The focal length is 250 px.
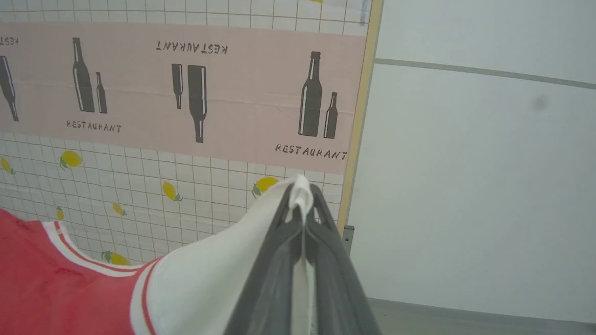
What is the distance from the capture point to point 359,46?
52.9 cm

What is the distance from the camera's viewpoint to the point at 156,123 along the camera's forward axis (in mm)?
642

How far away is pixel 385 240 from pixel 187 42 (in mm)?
823

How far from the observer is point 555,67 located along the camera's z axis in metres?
0.64

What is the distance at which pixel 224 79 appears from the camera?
0.59 metres

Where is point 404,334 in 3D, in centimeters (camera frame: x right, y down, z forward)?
(37.9, 59.1, 88.3)

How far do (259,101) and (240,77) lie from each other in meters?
0.07

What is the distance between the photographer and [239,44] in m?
0.56

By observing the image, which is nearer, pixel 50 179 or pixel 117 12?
pixel 117 12

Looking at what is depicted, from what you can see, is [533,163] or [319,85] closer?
[319,85]

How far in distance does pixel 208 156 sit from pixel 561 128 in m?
0.97

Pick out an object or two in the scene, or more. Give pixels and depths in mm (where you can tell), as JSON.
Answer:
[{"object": "grey floor", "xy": [478, 326], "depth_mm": 918}, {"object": "garment", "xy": [34, 286]}, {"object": "pale wall", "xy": [495, 163], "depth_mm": 737}]

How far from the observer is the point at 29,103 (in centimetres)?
67.3

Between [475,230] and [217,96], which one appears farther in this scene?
[475,230]

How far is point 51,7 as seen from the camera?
1.905 feet

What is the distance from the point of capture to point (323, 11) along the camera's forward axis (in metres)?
0.52

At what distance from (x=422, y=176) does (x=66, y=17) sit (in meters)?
1.05

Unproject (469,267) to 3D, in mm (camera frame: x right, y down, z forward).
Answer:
(584, 341, 849)
